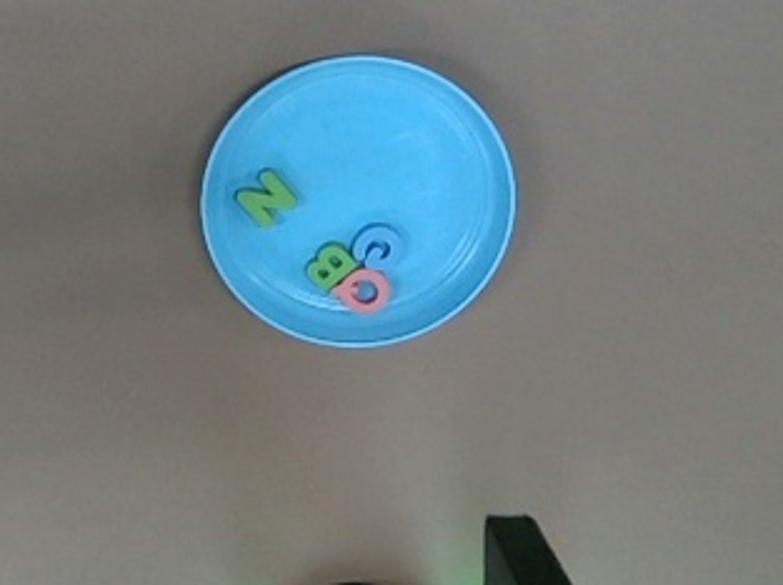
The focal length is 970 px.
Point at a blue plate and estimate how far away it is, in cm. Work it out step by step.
Position in the image: (361, 178)
Edges: (203, 201), (514, 201)
Size in pixels = 514 - 203 = 311 px
Actual size ≈ 19.7 cm
Distance = focal length × actual size / size in pixels = 970 × 19.7 / 311 = 61.4 cm
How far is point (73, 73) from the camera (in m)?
0.615
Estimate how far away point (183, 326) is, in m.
0.674
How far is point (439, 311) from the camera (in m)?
0.644
